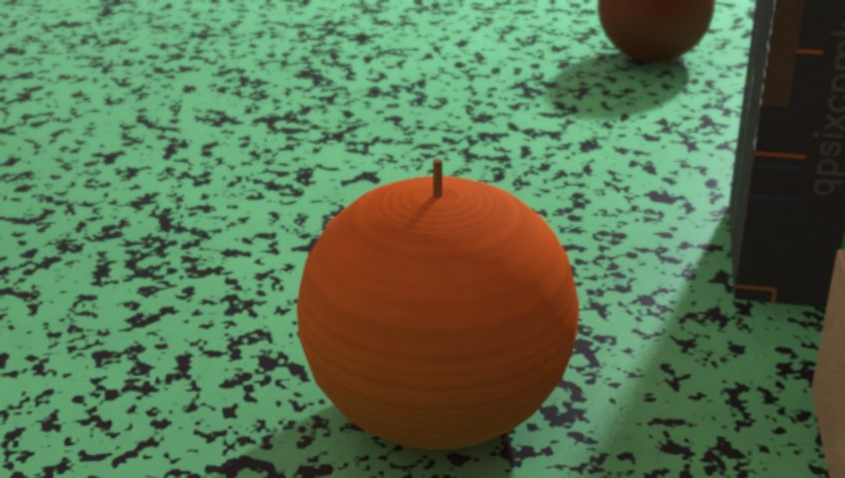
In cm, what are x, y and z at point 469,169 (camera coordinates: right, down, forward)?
(1.9, -2.8, 49.6)

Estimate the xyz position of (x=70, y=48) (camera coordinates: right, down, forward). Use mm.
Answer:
(-182, -98, 624)

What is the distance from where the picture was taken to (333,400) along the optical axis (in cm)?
32.2

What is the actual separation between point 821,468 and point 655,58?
11.60 inches

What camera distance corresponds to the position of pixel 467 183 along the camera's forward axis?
1.077 feet

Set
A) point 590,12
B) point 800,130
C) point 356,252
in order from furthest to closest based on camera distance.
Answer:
point 590,12 > point 800,130 > point 356,252

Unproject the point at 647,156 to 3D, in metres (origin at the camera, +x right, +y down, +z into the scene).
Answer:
(0.094, -0.034, 0.506)

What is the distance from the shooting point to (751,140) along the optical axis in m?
0.39

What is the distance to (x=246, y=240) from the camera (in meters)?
0.45

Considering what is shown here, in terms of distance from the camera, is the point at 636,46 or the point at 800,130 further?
the point at 636,46

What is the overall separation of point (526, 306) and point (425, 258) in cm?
2.8

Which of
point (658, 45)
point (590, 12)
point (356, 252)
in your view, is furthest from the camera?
point (590, 12)

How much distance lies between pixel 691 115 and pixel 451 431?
0.28 meters

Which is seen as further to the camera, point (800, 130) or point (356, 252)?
point (800, 130)

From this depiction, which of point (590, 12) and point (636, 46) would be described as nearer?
point (636, 46)

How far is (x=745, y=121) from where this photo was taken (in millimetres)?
423

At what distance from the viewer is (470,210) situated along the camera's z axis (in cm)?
31.4

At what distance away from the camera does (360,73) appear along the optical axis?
59.1 centimetres

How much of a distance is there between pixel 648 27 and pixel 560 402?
0.874 ft

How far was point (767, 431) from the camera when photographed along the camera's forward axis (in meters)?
0.35

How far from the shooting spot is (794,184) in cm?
38.3

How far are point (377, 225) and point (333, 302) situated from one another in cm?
2.3

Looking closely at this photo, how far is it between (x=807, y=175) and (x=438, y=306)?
0.15 m
